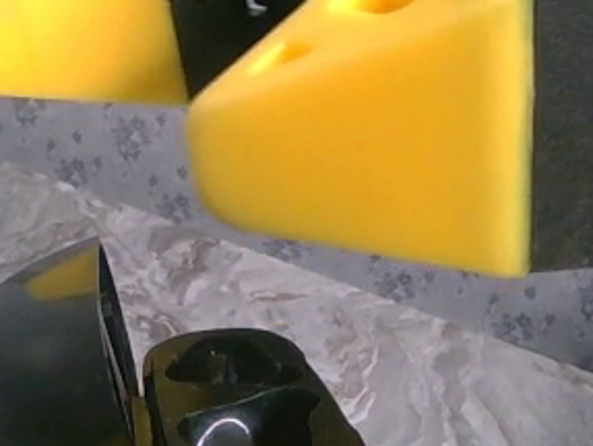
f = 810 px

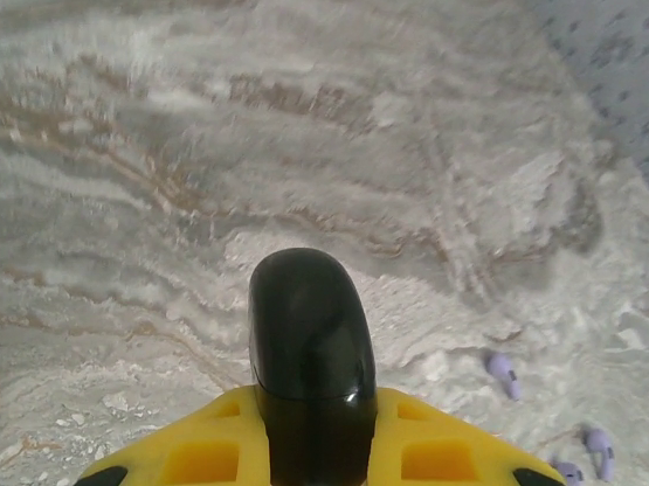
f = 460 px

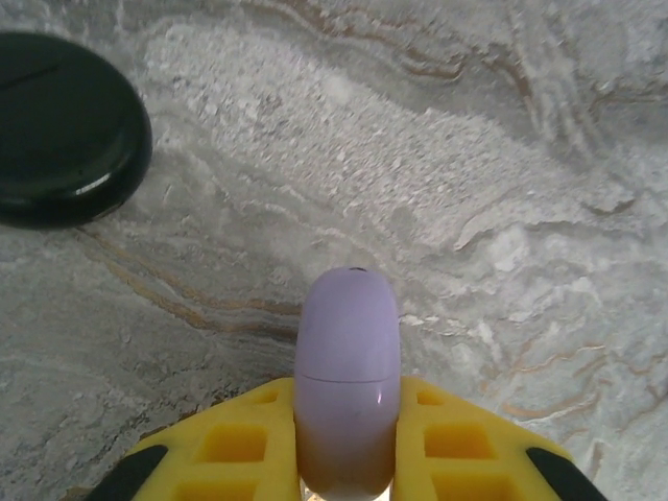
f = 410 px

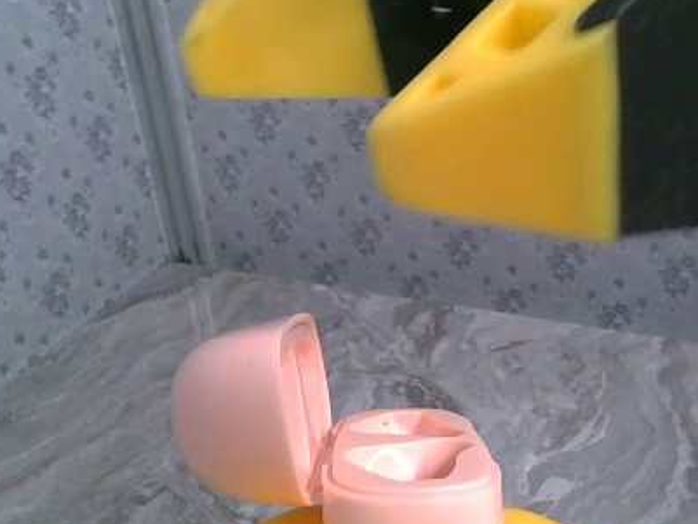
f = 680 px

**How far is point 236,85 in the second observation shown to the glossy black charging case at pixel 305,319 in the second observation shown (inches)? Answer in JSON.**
{"result_in": 10.4}

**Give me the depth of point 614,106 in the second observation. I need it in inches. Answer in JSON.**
{"result_in": 25.4}

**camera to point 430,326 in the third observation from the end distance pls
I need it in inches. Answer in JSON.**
{"result_in": 11.9}

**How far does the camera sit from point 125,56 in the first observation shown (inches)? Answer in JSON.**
{"result_in": 7.0}

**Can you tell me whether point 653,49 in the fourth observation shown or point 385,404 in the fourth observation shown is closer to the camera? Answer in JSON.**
{"result": "point 653,49 in the fourth observation shown"}

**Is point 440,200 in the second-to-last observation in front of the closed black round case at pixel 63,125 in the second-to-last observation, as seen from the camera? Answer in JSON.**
{"result": false}

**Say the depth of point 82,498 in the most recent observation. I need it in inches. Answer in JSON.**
{"result_in": 20.3}

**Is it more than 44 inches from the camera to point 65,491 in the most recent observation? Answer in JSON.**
{"result": false}

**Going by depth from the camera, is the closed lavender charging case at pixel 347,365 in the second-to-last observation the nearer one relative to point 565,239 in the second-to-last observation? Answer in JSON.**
{"result": true}

